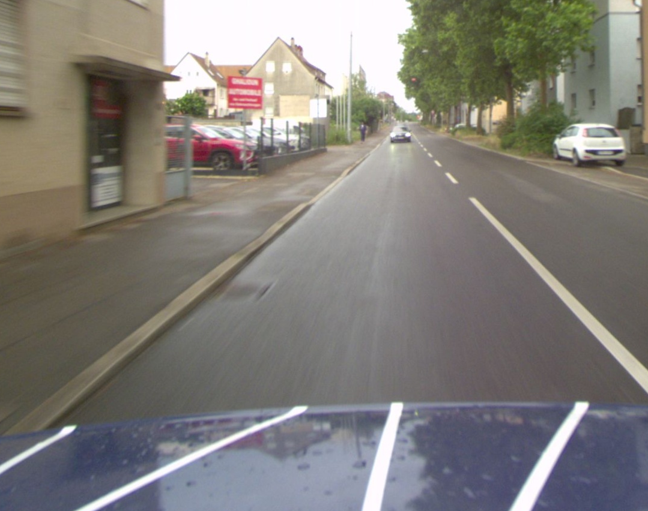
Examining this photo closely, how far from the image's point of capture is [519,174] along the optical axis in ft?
53.2

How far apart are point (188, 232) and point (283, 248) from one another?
5.66 feet

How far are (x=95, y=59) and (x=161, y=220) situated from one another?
308 cm

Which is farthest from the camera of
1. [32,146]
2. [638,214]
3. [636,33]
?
[636,33]

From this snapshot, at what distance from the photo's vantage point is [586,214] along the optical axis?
928 cm

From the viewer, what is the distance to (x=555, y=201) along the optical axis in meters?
10.8

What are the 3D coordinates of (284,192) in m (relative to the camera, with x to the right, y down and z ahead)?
(-0.91, -1.66, 14.26)

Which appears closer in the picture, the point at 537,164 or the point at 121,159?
the point at 121,159

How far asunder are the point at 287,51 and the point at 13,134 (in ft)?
209

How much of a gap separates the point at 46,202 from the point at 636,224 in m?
8.36

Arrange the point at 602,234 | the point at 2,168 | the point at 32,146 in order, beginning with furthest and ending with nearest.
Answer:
the point at 602,234, the point at 32,146, the point at 2,168

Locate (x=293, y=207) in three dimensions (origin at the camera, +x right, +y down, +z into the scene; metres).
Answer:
(-0.57, -1.05, 11.68)

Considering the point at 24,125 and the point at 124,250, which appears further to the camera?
the point at 124,250

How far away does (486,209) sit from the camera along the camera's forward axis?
33.9ft

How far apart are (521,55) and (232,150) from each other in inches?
487

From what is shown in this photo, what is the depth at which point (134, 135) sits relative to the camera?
9789 mm

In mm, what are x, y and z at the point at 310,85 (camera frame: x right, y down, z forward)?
(-1536, -21059, 66115)

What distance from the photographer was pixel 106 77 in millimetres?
7763

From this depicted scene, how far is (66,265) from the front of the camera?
6966 mm

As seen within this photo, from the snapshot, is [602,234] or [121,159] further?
[121,159]

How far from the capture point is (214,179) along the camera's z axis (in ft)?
56.4

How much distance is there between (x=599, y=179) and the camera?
14.8 metres

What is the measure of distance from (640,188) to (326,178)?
9.12m
